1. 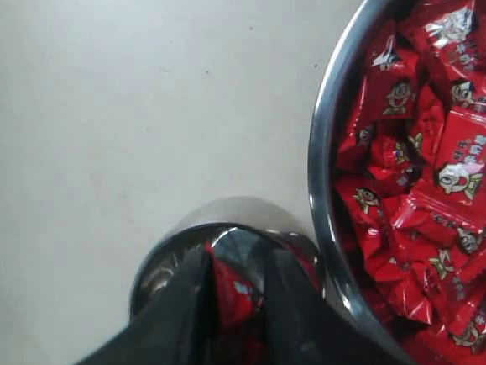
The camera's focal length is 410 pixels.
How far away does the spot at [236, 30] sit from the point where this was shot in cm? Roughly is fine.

22

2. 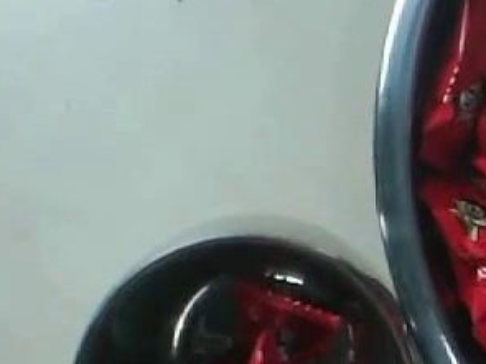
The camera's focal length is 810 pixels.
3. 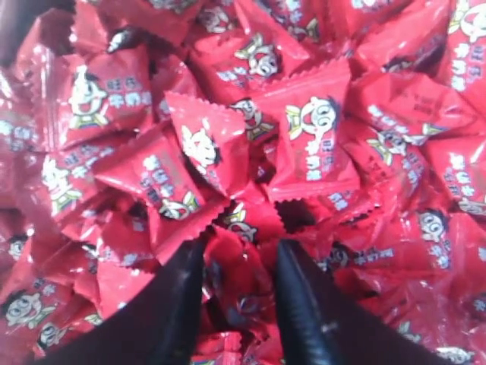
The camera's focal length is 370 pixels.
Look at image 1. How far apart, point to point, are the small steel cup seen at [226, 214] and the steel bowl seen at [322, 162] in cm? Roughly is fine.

7

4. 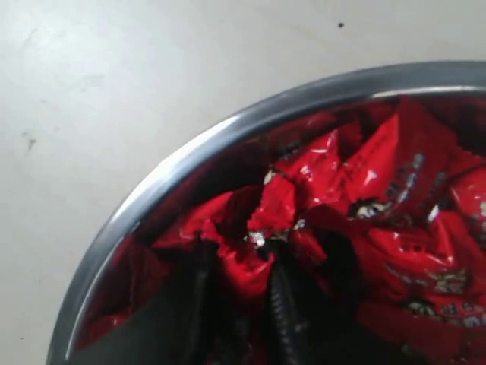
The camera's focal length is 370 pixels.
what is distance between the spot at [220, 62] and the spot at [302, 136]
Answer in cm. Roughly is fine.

6

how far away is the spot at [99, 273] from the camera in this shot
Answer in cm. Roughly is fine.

12

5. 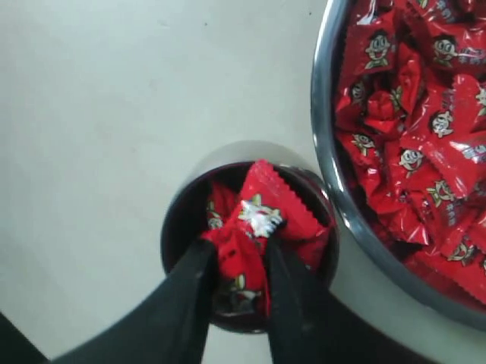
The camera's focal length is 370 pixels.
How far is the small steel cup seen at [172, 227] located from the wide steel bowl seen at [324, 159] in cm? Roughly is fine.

8

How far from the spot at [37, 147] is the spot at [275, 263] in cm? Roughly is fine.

19

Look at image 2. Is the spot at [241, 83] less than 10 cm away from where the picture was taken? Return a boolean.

false

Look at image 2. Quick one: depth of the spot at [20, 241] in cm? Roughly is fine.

24

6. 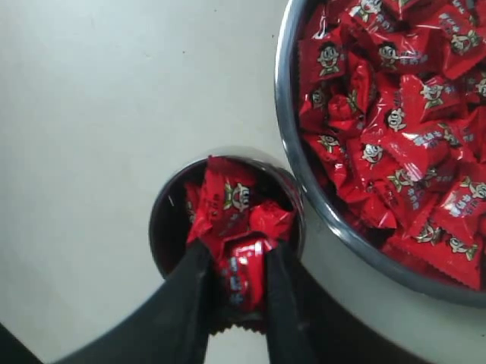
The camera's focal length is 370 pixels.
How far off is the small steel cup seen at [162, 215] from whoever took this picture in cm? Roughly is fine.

17

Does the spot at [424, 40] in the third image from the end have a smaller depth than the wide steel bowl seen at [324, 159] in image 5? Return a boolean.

true

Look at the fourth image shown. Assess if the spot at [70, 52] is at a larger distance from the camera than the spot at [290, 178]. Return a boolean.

true

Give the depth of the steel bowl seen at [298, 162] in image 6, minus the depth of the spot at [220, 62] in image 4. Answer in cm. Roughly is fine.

5

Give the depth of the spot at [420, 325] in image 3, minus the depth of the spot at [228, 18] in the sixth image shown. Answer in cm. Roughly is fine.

-11

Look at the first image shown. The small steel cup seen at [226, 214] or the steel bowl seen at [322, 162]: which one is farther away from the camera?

small steel cup

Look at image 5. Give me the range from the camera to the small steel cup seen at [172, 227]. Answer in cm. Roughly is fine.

15

